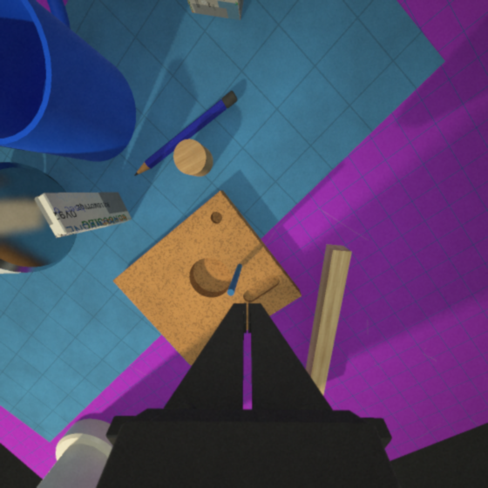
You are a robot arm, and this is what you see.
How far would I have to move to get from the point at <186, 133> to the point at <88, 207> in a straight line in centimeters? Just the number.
9.6
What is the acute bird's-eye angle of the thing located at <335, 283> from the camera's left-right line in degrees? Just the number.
86
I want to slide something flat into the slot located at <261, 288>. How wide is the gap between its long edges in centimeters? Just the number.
1.2
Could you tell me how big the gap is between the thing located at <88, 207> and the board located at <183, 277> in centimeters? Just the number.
3.4
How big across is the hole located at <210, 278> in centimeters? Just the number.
3.9
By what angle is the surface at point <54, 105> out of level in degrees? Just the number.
90
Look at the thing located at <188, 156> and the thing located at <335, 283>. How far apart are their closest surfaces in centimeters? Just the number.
12.4
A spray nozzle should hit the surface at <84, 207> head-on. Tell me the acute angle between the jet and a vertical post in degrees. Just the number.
90
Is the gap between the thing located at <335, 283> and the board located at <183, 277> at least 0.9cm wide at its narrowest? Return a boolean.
true
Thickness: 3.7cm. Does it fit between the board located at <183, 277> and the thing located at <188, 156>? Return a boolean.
false
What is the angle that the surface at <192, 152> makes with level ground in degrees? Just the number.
0
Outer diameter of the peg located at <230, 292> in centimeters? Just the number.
0.5
